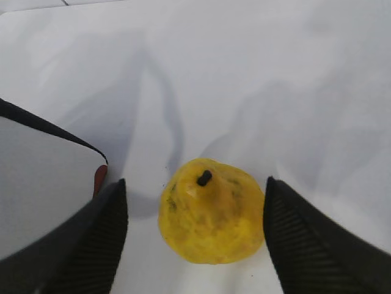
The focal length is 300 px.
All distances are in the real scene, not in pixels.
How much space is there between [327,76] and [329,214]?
11.3 cm

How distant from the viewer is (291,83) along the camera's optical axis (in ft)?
0.856

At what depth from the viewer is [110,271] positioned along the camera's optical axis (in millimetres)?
101

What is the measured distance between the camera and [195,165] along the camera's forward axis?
0.164m

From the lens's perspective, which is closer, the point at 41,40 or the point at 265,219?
the point at 265,219

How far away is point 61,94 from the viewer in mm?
402

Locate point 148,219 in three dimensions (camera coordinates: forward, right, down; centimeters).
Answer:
(25.6, -4.1, 7.1)

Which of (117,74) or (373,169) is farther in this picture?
(117,74)

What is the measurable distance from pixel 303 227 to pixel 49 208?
0.210 metres

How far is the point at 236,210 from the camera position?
170mm

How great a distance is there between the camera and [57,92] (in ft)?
1.339

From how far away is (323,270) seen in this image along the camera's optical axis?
7.0 cm

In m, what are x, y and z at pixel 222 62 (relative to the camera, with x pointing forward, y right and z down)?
(0.306, 0.026, -0.074)

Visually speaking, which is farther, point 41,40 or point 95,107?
point 41,40

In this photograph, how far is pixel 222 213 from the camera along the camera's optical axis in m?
0.164

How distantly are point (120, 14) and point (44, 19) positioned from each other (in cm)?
19.2

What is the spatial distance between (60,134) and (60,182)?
0.041 metres
